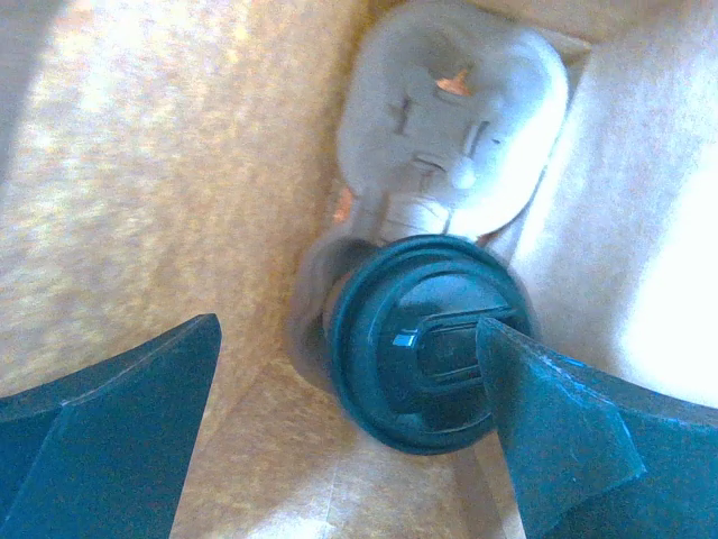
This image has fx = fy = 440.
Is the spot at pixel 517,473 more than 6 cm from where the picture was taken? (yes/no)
yes

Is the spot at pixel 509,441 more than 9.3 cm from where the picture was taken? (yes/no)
yes

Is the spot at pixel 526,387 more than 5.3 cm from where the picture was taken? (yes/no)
yes

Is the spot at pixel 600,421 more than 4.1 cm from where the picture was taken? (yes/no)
yes

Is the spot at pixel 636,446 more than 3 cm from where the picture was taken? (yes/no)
yes

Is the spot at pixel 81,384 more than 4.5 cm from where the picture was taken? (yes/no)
yes

